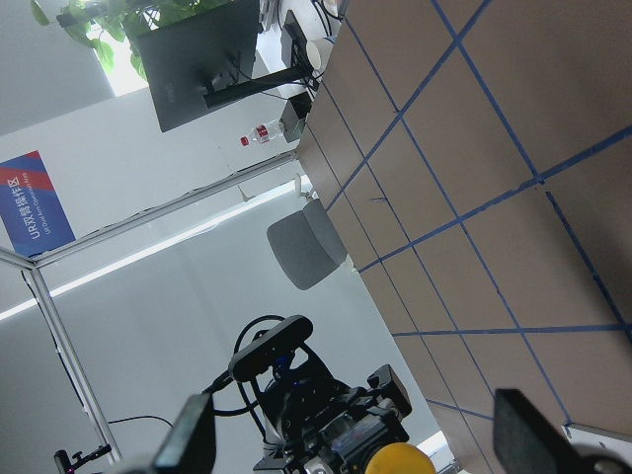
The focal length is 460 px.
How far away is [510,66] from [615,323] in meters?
0.393

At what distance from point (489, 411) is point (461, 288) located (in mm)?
367

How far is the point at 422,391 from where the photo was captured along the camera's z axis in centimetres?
152.6

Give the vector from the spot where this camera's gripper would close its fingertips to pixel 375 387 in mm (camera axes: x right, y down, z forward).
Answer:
(36, 66, 217)

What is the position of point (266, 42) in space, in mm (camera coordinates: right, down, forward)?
(-178, -667, 1578)

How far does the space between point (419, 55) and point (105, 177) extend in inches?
91.11

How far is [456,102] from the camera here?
2.474ft

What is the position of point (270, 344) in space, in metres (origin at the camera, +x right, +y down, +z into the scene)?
(-0.044, 0.098, 0.419)

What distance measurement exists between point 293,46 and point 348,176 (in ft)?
1.404

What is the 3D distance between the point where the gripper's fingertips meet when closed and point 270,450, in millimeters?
254

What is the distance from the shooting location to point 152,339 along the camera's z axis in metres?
2.508

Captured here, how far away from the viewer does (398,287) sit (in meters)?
1.319

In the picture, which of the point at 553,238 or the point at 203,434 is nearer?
the point at 203,434

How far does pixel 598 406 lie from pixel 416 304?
0.540 m

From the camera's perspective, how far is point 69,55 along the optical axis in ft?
8.929

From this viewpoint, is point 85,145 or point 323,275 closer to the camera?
point 323,275

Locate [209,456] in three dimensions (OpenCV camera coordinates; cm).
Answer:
(-3.3, 6.7, 13.9)

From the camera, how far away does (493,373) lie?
1045mm

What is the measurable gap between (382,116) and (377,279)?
606 mm

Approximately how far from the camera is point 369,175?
1.165 meters

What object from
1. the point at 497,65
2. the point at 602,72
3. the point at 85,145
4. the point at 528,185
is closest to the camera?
the point at 602,72

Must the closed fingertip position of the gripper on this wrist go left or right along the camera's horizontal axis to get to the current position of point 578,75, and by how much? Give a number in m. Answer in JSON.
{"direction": "right", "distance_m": 0.296}

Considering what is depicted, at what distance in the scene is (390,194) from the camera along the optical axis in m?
1.111

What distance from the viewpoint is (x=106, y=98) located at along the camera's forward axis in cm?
271.9

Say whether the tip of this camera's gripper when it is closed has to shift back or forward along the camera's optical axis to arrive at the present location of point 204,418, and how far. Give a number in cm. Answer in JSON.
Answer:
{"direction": "back", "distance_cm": 2.7}

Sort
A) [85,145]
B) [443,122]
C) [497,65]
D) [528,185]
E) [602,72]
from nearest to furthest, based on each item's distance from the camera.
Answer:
[602,72] < [497,65] < [528,185] < [443,122] < [85,145]

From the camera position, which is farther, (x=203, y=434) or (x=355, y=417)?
(x=355, y=417)
